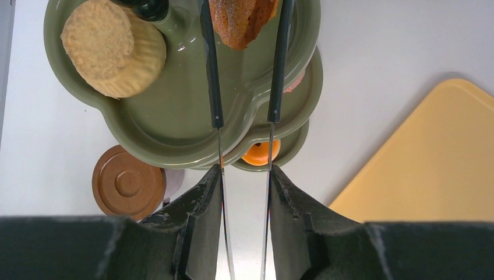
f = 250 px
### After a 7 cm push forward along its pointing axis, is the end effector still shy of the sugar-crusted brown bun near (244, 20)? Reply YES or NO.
NO

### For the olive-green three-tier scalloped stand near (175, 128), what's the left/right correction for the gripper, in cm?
Measured sideways from the fingers, the position of the olive-green three-tier scalloped stand near (175, 128) is 5.2 cm to the left.

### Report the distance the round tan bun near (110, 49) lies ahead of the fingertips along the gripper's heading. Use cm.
Ignoring sideways offset, the round tan bun near (110, 49) is ahead of the fingertips along the approach axis by 6.1 cm.

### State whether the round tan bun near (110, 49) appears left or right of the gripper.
Measured against the claw, the round tan bun near (110, 49) lies left.

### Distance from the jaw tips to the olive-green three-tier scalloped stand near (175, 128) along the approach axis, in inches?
Moving straight along its axis, the tool tip reaches the level of the olive-green three-tier scalloped stand near (175, 128) after 1.6 in.

